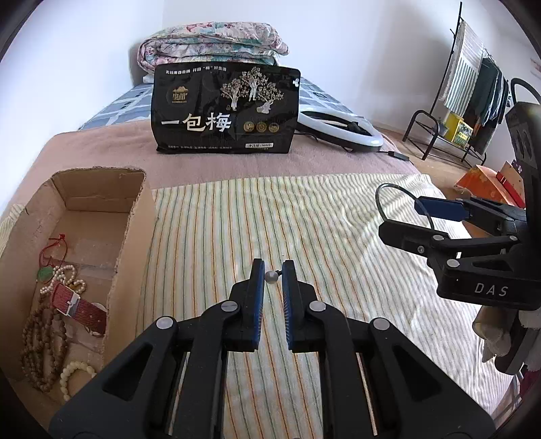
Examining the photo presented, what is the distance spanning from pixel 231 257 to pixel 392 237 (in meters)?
0.144

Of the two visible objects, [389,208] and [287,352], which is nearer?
[287,352]

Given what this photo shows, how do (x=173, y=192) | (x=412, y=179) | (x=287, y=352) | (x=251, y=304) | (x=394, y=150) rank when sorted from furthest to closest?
(x=394, y=150) → (x=412, y=179) → (x=173, y=192) → (x=287, y=352) → (x=251, y=304)

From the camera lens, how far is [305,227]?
0.239 metres

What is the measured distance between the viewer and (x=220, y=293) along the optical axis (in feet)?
0.556

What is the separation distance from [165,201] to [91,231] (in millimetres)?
104

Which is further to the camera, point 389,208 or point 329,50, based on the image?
point 329,50

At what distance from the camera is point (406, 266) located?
0.705 ft

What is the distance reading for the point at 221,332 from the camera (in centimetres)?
6.1

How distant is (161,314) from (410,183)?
464 mm

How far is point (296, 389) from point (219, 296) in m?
0.103

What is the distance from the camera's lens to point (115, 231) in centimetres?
18.5

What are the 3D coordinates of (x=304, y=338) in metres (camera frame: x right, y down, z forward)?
(0.011, 0.043, 0.062)

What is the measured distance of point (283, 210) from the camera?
25.1 cm

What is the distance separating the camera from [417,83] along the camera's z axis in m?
1.354

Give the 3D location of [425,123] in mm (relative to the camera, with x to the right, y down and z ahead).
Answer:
(1524, -888, 1494)

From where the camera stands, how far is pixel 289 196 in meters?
0.270

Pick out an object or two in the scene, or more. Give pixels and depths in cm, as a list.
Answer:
- black bag [225, 111]: 29.3 cm
- small pearl bead [272, 276]: 12.2 cm
- striped cloth [304, 216]: 25.0 cm
